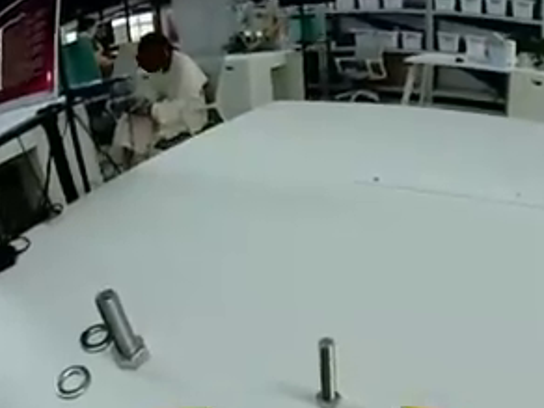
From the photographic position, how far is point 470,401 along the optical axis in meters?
0.224

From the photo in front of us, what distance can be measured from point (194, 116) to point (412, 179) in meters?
2.093

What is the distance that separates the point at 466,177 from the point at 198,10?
6279 millimetres

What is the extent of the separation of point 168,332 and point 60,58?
0.568 metres

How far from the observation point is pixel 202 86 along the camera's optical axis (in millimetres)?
2474

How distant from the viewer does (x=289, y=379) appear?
0.270 metres

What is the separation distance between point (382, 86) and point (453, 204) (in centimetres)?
472.2

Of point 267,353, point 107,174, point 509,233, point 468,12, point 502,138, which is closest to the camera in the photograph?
point 267,353

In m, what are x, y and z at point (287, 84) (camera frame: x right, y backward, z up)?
(0.161, -4.069, 1.275)

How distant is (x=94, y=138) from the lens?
2.503m

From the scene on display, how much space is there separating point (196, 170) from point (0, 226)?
71.22 inches

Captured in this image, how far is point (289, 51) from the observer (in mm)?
4071

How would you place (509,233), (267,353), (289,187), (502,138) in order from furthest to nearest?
(502,138) > (289,187) > (509,233) > (267,353)

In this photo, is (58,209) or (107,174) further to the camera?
(107,174)

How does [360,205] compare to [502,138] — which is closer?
[360,205]

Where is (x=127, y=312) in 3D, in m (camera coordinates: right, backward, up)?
(-0.144, -0.360, -0.104)

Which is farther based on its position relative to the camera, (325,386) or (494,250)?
(494,250)

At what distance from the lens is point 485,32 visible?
13.784 ft

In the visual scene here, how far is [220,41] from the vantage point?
576.0 cm

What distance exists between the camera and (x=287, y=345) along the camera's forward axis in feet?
0.992

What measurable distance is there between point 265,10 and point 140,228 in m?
4.760

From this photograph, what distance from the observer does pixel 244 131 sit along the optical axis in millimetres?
947

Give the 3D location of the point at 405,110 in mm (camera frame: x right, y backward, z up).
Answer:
(368, -1038, 266)
